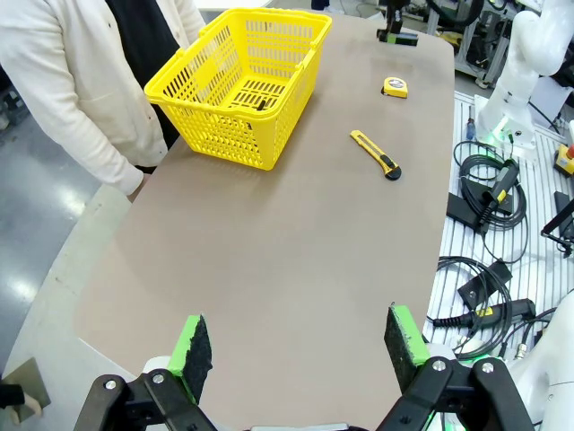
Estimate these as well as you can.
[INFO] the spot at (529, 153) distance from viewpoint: 78.4 centimeters
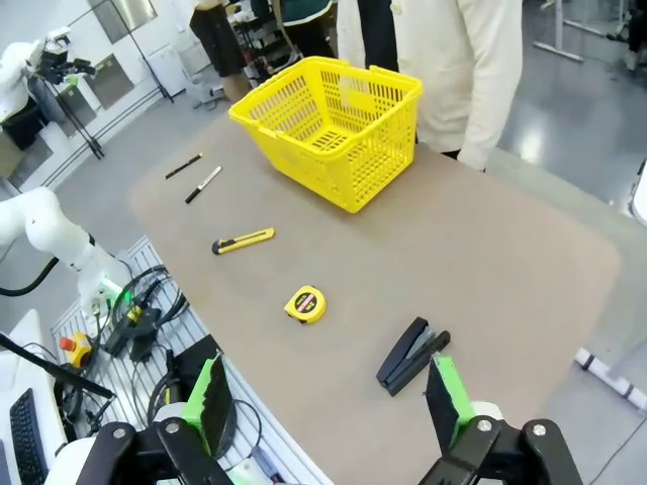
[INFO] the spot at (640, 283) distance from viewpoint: 123.8 centimeters
